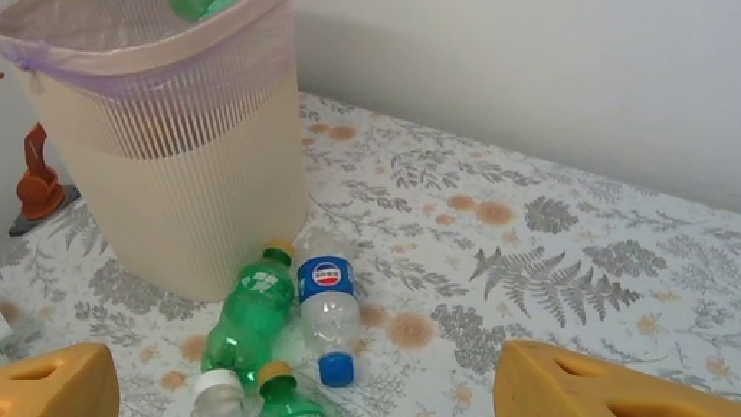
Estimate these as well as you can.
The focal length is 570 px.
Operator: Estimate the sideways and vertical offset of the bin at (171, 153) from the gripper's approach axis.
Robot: 111 mm to the left, 131 mm down.
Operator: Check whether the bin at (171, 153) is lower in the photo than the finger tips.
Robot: No.
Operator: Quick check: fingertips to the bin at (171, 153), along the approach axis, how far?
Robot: Approximately 366 mm.
